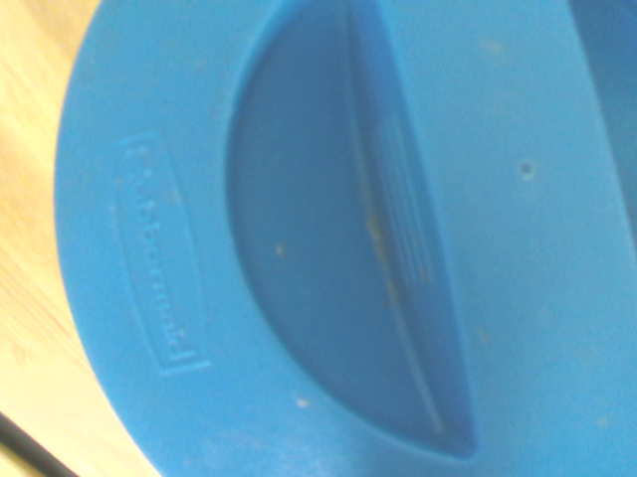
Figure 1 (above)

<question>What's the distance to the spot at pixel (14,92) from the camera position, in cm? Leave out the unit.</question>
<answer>35.9</answer>
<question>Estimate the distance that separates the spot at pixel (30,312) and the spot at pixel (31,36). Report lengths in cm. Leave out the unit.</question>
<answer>18.8</answer>
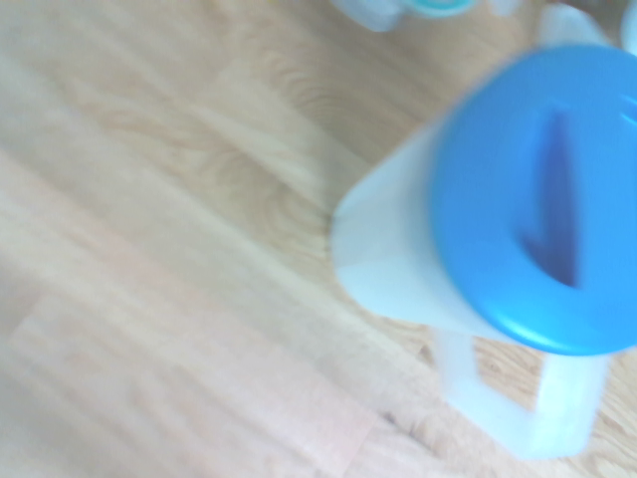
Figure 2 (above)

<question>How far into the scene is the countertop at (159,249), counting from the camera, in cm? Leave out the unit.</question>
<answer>44.5</answer>
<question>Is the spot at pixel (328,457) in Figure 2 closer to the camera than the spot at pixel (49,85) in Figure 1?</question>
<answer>no</answer>
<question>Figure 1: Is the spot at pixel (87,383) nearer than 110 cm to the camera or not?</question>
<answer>yes</answer>
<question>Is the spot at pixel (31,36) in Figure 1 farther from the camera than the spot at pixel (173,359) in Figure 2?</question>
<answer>no</answer>
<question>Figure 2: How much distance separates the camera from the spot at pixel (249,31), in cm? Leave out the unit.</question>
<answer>46.4</answer>
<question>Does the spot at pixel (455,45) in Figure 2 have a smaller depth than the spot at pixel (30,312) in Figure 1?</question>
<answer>no</answer>
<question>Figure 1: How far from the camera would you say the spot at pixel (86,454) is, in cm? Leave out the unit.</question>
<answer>48.0</answer>
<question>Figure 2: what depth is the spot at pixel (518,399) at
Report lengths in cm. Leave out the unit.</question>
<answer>48.7</answer>
